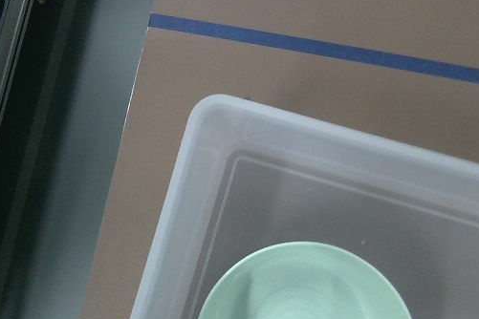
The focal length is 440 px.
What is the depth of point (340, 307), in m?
0.279
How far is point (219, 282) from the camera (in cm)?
27.1
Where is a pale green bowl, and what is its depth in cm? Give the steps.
Location: (301, 308)
Opposite edges: (202, 308), (406, 308)
Apparent span = 406 - 202 = 204 px
True span ≈ 11.9 cm
Distance = focal length * true span / apparent span = 440 * 11.9 / 204 = 25.7 cm
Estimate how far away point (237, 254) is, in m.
0.288
